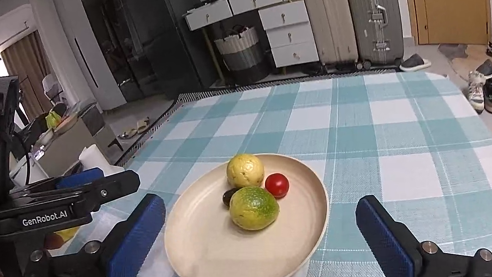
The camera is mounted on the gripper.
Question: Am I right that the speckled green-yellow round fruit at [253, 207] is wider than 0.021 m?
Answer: Yep

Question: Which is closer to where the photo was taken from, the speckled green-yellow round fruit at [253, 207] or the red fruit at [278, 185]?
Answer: The speckled green-yellow round fruit

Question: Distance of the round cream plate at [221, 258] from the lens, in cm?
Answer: 24 cm

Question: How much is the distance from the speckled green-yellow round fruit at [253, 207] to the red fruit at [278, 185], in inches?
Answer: 2 in

